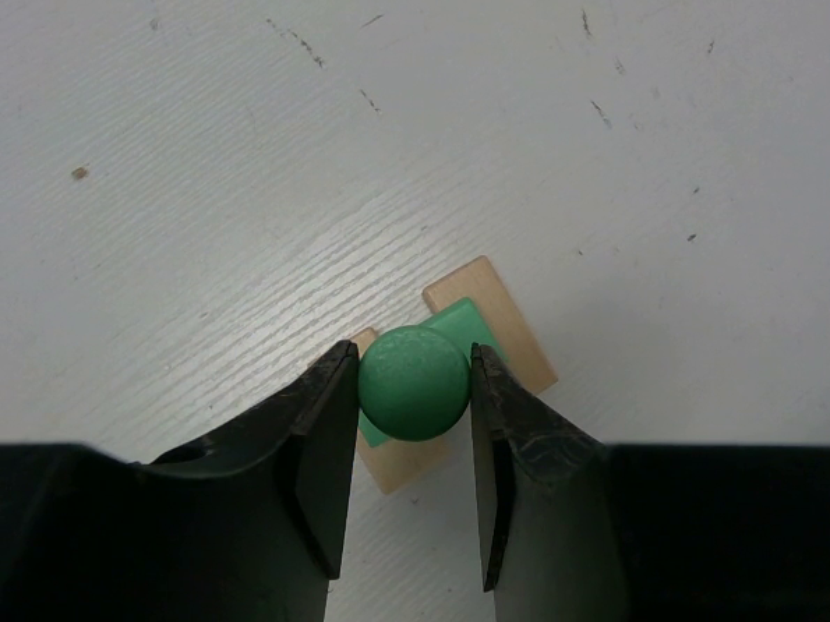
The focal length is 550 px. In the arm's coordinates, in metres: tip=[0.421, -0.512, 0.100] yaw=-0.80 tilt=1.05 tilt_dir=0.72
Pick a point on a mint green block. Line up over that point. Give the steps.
Mint green block: at (473, 327)
Spot straight below the gripper: (416, 356)
Gap right in the image ~ 0.023 m
Gap up in the image ~ 0.014 m
Image right, in the arm's axes = (cos(yaw), sin(yaw)) = (cos(-0.80), sin(-0.80)) = (0.697, -0.717)
Image up, in the arm's axes = (-sin(yaw), cos(yaw)) = (0.717, 0.697)
Move = gap right * image right + gap up * image up = 0.023 * (0.697, -0.717) + 0.014 * (0.717, 0.697) = (0.026, -0.007) m
Target = tip + move = (0.421, -0.512) + (0.026, -0.007) = (0.447, -0.519) m
Distance to move = sqrt(0.026**2 + (-0.007)**2) = 0.027 m
Already lined up (within 0.02 m)? 0.027 >= 0.02, so no
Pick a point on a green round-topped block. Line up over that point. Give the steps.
Green round-topped block: at (415, 384)
Spot straight below the gripper: (416, 356)
Gap right in the image ~ -0.001 m
Gap up in the image ~ -0.007 m
Image right, in the arm's axes = (cos(yaw), sin(yaw)) = (cos(-0.80), sin(-0.80)) = (0.697, -0.717)
Image up, in the arm's axes = (-sin(yaw), cos(yaw)) = (0.717, 0.697)
Move = gap right * image right + gap up * image up = -0.001 * (0.697, -0.717) + (-0.007) * (0.717, 0.697) = (-0.006, -0.004) m
Target = tip + move = (0.421, -0.512) + (-0.006, -0.004) = (0.415, -0.516) m
Distance to move = sqrt((-0.006)**2 + (-0.004)**2) = 0.007 m
Already lined up (within 0.02 m)? 0.007 < 0.02, so yes
